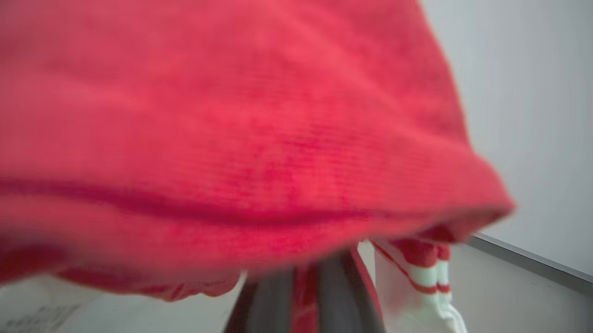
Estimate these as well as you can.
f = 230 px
the surface at (x=518, y=47) distance to camera:
0.47 meters
the surface at (x=458, y=293) depth from viewpoint:
0.59 meters
depth reading for the surface at (x=454, y=280):
0.62 meters
closest between the surface at (x=546, y=220) and the surface at (x=539, y=51):
the surface at (x=539, y=51)
